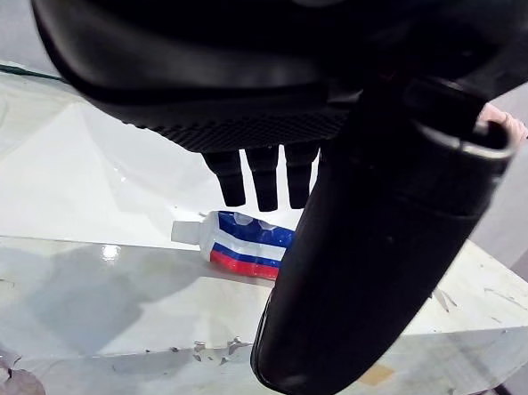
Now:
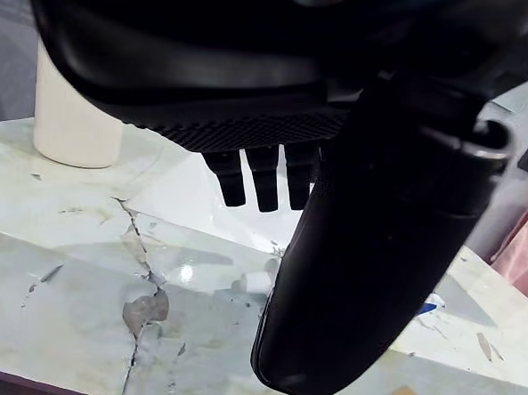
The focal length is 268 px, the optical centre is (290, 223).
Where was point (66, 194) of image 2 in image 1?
out of view
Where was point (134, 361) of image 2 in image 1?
out of view
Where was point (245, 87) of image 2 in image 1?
on the gripper
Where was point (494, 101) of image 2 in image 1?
hidden
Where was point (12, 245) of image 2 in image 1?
out of view
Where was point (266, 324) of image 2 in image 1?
on the gripper
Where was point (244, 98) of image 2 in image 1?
on the gripper
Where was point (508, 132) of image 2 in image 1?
on the gripper
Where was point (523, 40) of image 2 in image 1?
on the gripper
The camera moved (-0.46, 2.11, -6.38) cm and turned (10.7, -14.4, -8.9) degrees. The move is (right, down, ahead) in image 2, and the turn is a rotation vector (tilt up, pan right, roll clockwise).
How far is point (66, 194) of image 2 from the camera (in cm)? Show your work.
Same point in image 1: out of view, so can't triangulate
Depth ≈ 22.3 cm
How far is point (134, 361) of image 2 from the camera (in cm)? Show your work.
Same point in image 1: out of view, so can't triangulate
Depth ≈ 19.1 cm
